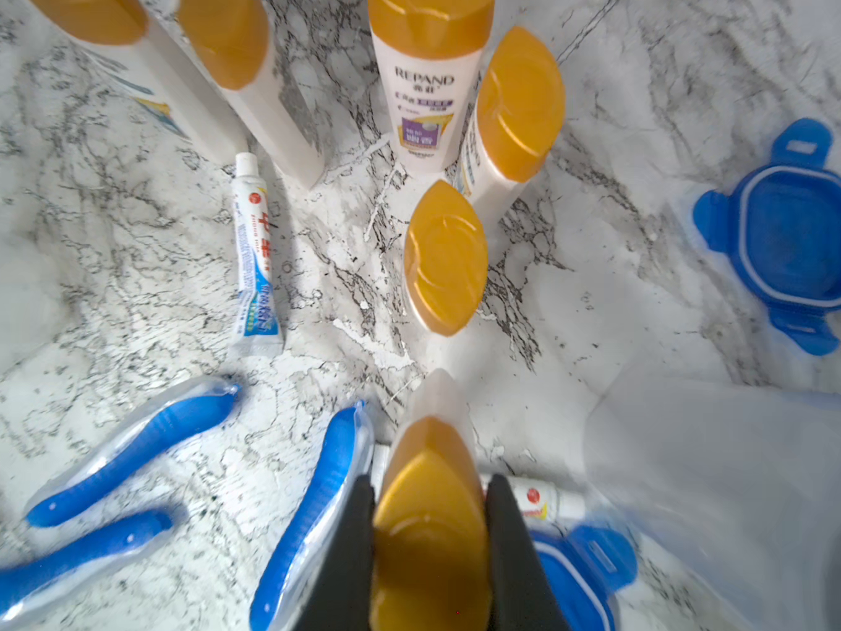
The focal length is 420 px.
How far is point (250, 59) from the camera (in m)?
0.138
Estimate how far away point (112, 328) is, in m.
0.225
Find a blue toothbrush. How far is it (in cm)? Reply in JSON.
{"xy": [196, 403], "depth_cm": 20.4}
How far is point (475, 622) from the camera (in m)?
0.073
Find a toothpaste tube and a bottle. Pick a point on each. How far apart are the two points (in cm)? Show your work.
Toothpaste tube: pixel (258, 331), depth ≈ 21.3 cm
Bottle: pixel (221, 8), depth ≈ 12.7 cm
Difference in the image plane ≈ 10.7 cm
Depth difference = 21.3 - 12.7 = 8.6 cm
Straight-line distance = sqrt(difference in the image plane^2 + depth difference^2) = sqrt(10.7^2 + 8.6^2) = 13.7 cm
